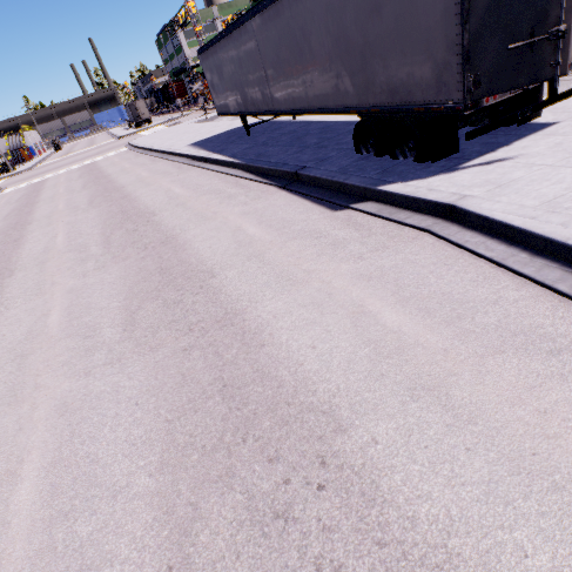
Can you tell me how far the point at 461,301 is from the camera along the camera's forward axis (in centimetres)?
388

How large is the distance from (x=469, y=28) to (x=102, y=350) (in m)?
6.58

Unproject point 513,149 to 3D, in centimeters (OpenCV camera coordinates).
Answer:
(374, -224, 634)

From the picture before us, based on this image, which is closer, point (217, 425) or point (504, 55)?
point (217, 425)

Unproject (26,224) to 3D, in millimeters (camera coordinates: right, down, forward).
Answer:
(-10080, -2361, 14187)

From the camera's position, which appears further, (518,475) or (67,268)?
(67,268)

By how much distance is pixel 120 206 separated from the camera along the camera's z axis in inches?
487

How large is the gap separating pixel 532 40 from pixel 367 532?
20.6 ft

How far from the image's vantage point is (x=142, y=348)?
15.4 ft

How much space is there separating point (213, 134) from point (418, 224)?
58.1 feet

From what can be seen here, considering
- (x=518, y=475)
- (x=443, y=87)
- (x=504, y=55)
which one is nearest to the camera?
(x=518, y=475)

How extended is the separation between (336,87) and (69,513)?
28.8 ft

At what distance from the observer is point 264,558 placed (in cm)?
231

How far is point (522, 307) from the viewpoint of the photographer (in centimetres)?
359

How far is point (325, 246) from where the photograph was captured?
576 centimetres

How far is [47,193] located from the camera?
20.8 m

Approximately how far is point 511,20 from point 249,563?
22.3ft

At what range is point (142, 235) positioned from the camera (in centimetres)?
883

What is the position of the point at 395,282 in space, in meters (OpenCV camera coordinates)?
(1.27, -0.04, 4.46)

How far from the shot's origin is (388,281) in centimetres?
452

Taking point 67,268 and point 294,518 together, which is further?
point 67,268

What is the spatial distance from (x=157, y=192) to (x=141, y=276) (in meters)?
6.92

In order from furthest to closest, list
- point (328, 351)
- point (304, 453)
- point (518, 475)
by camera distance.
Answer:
point (328, 351)
point (304, 453)
point (518, 475)
